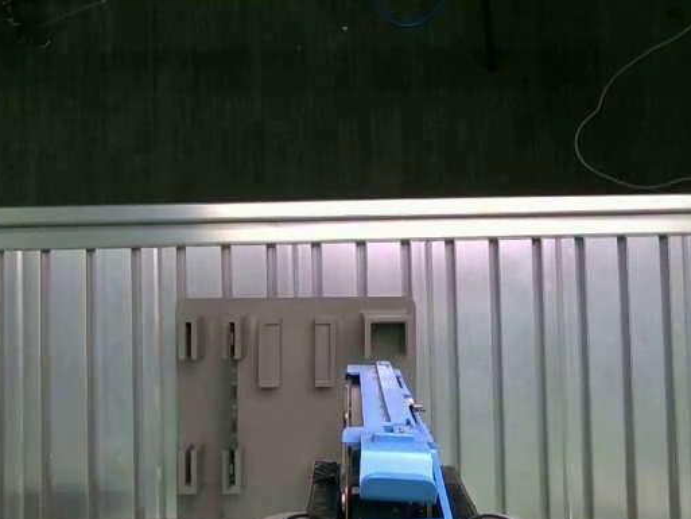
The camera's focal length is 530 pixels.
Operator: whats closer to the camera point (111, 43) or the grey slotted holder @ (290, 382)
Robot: grey slotted holder @ (290, 382)
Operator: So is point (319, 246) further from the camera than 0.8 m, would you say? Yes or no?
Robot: no
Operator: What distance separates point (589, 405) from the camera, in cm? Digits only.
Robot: 47.4
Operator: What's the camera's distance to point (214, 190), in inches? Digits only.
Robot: 50.4
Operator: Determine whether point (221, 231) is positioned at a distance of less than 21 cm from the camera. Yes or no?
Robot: no
